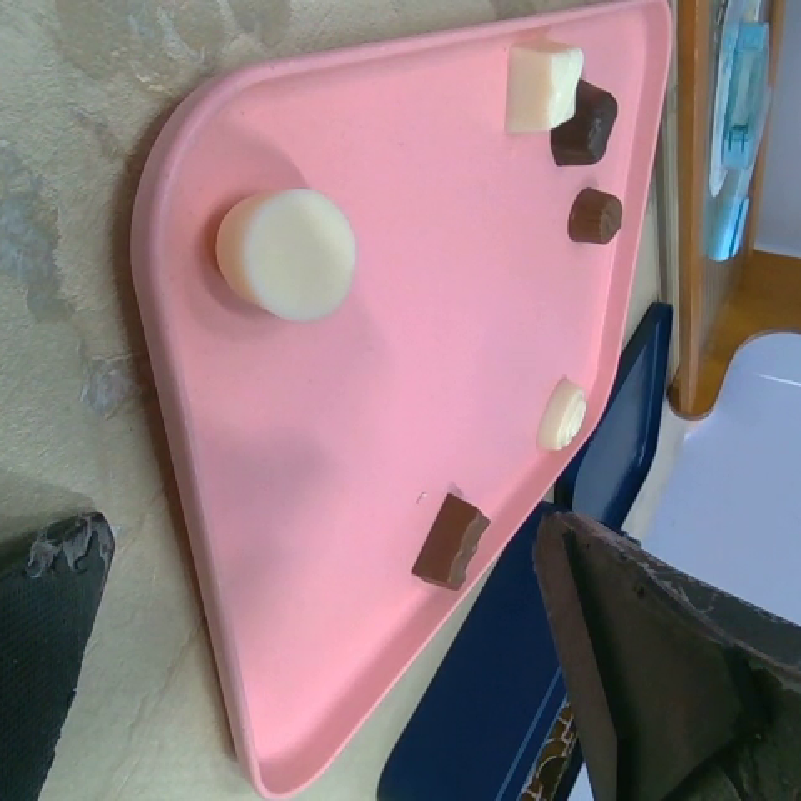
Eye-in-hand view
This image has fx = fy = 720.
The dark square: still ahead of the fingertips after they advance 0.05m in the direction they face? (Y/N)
Y

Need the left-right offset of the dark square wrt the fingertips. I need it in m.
right: 0.039m

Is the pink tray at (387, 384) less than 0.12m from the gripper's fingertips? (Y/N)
Y

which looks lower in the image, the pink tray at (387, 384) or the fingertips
the fingertips

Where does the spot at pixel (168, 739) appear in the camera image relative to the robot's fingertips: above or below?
below

